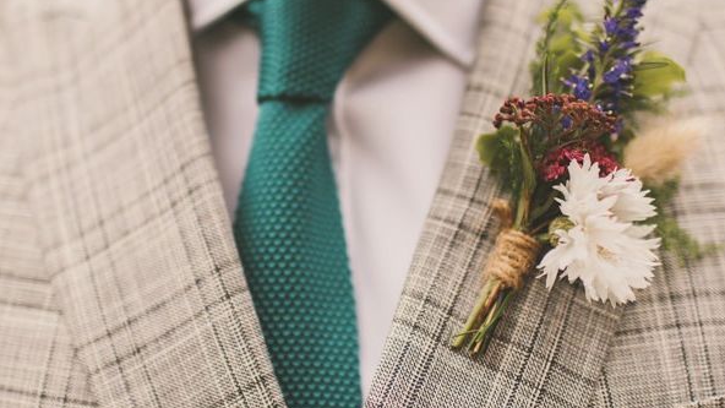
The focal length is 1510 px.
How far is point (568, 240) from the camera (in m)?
0.612
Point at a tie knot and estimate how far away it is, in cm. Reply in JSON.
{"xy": [312, 36], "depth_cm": 70.1}
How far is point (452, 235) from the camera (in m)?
0.647
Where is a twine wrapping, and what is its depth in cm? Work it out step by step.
Pixel: (511, 250)
Edges: (506, 200), (513, 289)
Span in the image = sqrt((513 - 506)^2 + (289 - 200)^2) = 89 px
True span ≈ 3.7 cm
Depth = focal length * true span / span in the image = 1510 * 3.7 / 89 = 62.8 cm
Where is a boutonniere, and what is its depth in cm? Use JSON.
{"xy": [592, 150], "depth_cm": 62.6}
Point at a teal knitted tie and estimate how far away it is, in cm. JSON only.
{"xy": [304, 211], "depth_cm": 67.5}
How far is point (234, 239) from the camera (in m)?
0.662
